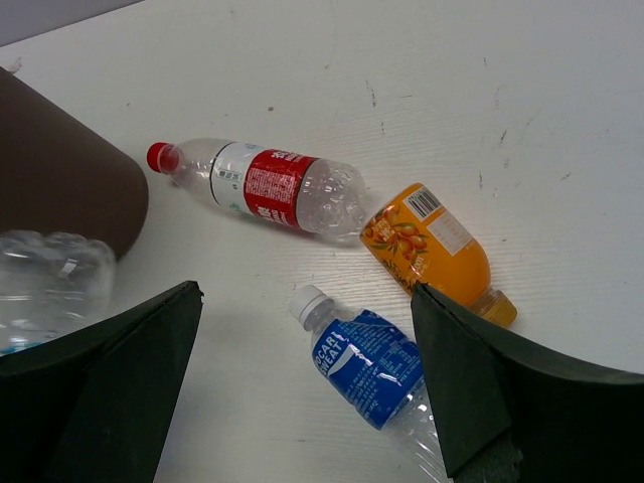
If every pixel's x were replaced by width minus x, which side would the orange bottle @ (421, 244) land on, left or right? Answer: Left
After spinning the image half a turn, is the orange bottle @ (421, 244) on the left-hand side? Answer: Yes
